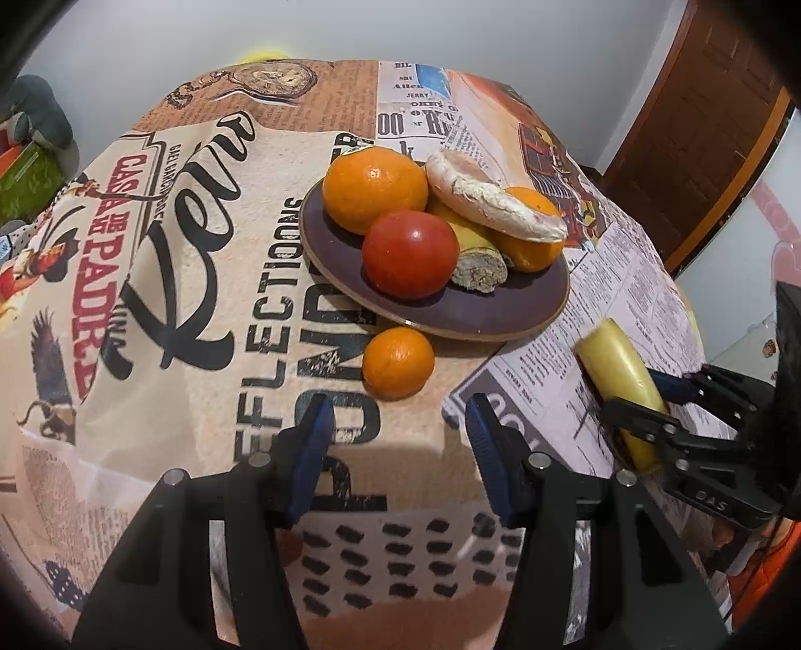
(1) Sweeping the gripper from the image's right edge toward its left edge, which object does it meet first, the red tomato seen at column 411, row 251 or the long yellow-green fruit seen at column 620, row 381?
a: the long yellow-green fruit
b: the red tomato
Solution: a
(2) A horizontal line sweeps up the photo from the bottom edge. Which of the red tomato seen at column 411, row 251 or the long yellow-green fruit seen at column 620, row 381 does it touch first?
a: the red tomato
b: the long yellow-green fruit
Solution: b
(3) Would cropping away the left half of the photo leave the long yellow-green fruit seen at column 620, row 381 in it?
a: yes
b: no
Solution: a
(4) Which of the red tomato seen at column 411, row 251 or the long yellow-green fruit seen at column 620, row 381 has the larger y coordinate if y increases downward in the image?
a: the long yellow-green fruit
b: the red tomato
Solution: a
